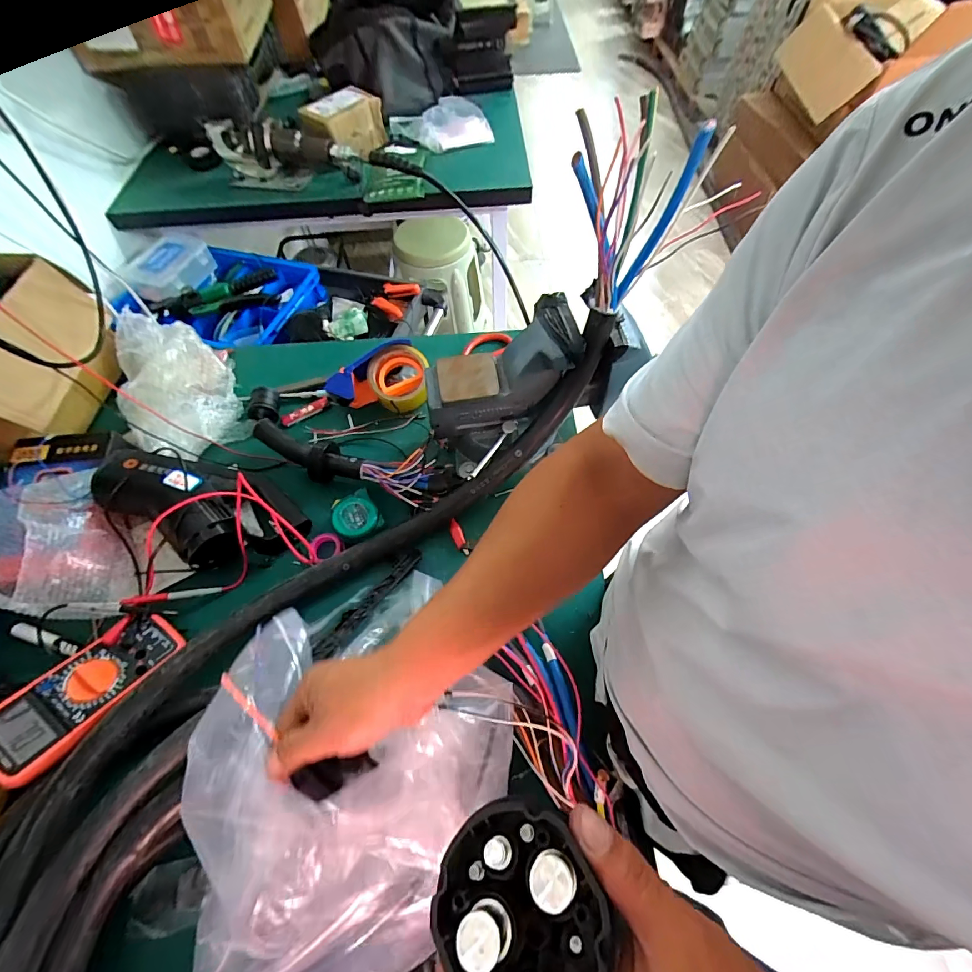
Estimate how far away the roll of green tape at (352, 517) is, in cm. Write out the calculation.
Opposite edges: (331, 517), (379, 517)
Physical span ~ 6.4 cm
Span in the image = 379 - 331 = 48 px
Focal length ~ 430 px
Distance = focal length * physical span / span in the image = 430 * 6.4 / 48 = 57.3 cm
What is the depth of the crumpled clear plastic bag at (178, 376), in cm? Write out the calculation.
Opposite edges: (181, 322), (181, 457)
Physical span ~ 21.4 cm
Span in the image = 457 - 322 = 135 px
Distance = focal length * physical span / span in the image = 430 * 21.4 / 135 = 68.2 cm
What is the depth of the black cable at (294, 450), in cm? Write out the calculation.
Opposite edges: (251, 392), (360, 479)
Physical span ~ 20.8 cm
Span in the image = sqrt((360 - 251)**2 + (479 - 392)**2) = 139 px
Distance = focal length * physical span / span in the image = 430 * 20.8 / 139 = 64.3 cm
